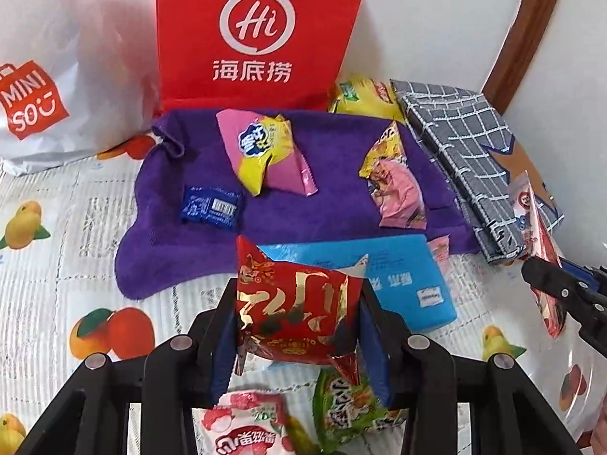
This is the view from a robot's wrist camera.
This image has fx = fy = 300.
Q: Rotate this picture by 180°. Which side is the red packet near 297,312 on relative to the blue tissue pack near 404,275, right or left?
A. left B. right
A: B
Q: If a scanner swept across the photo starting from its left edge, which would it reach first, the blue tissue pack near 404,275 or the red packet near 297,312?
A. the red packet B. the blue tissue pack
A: A
